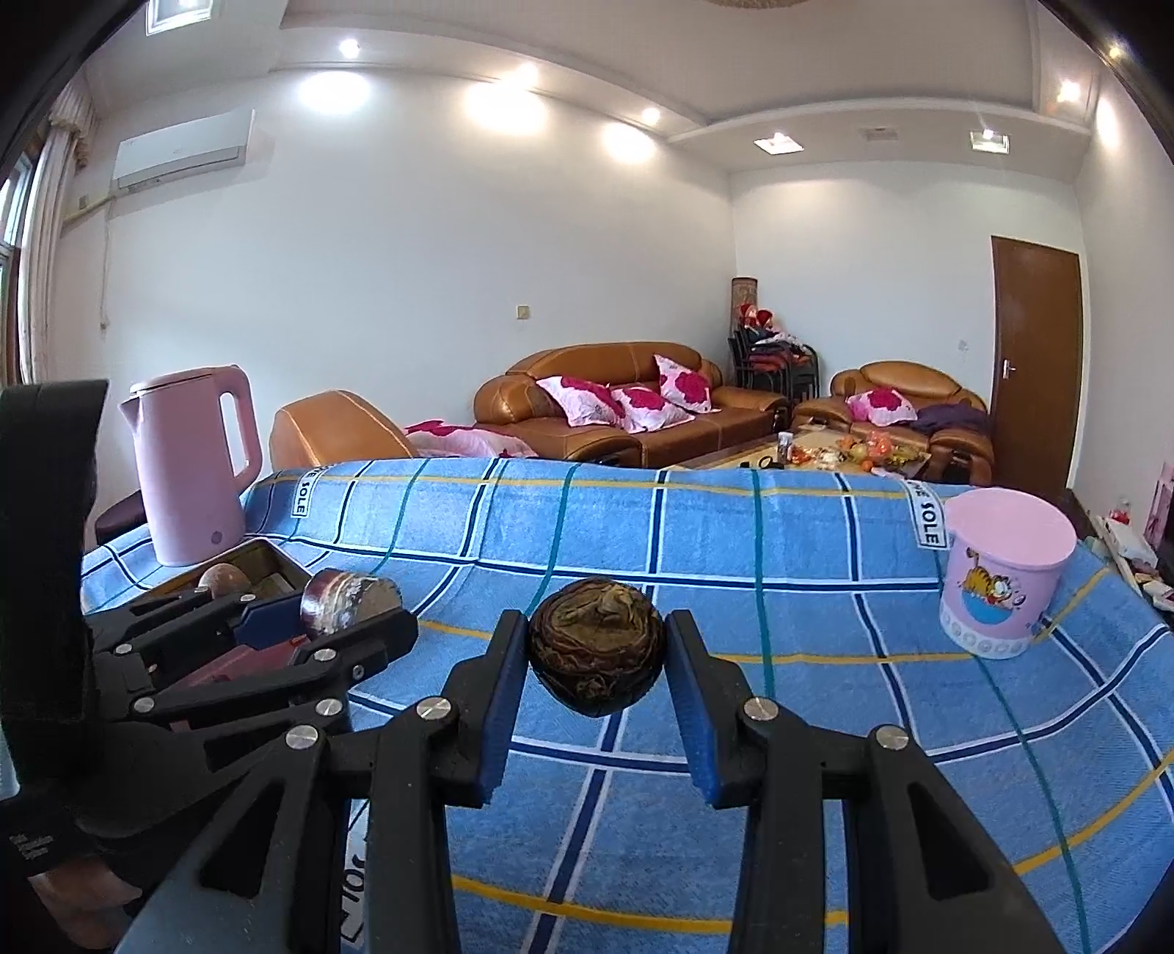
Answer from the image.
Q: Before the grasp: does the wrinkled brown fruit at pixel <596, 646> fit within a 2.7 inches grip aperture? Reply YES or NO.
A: YES
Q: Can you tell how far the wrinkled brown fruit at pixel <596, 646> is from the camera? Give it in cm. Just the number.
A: 10.7
